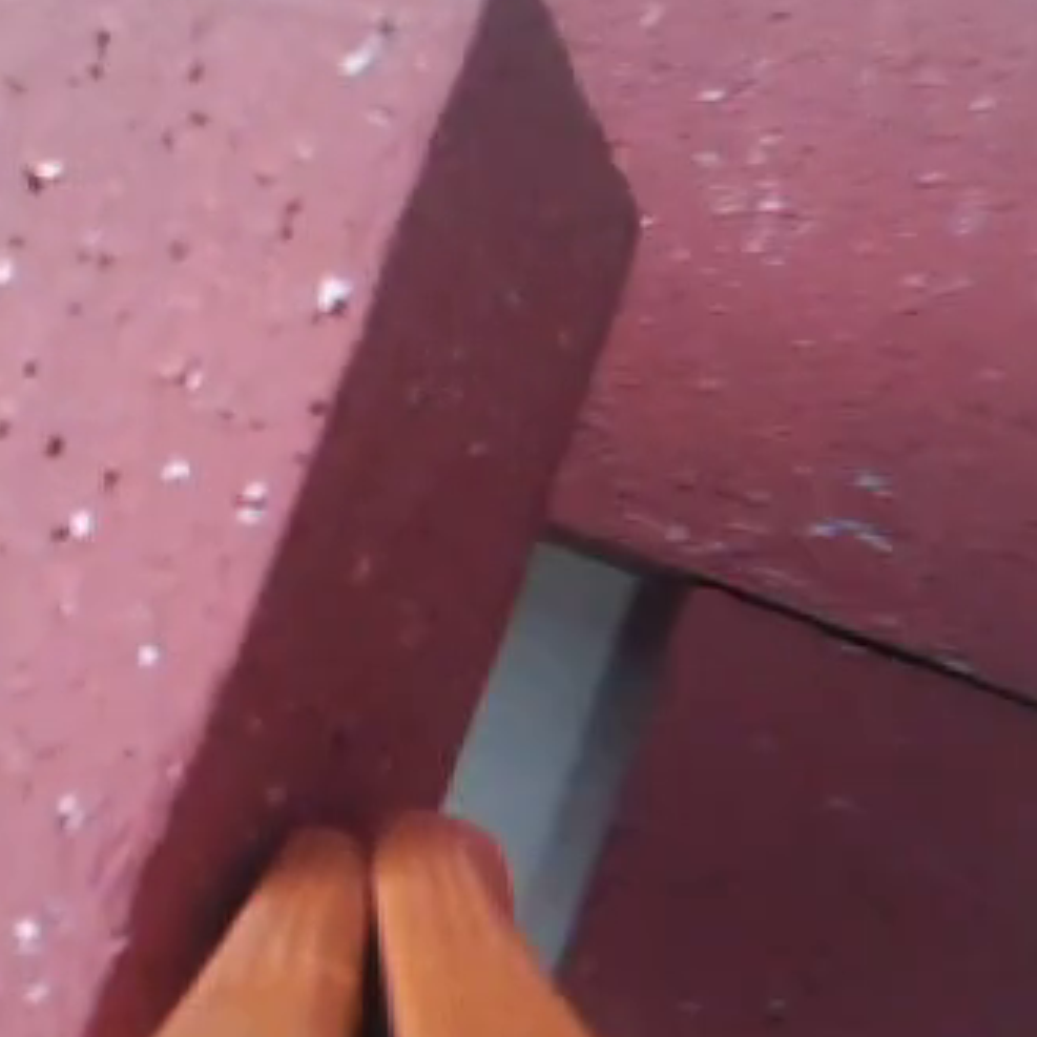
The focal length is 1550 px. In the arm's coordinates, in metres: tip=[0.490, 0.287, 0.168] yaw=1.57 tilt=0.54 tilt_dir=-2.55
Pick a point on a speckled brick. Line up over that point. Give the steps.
Speckled brick: pixel (1013, 994)
Spot straight below the gripper: (632, 800)
Offset right in the picture ≈ 0.056 m
Offset up in the picture ≈ -0.026 m
Picture right, in the arm's axes = (cos(yaw), sin(yaw)) = (cos(1.57), sin(1.57)) = (0.001, 1.000)
Picture up, in the arm's axes = (-sin(yaw), cos(yaw)) = (-1.000, 0.001)
Move = offset right × picture right + offset up × picture up = 0.056 × (0.001, 1.000) + (-0.026) × (-1.000, 0.001) = (0.026, 0.056) m
Goal = tip + move = (0.490, 0.287) + (0.026, 0.056) = (0.516, 0.343) m
Distance to move = √(0.026² + 0.056²) = 0.062 m
Lined up before moving (within 0.02 m)? 0.062 ≥ 0.02, so no
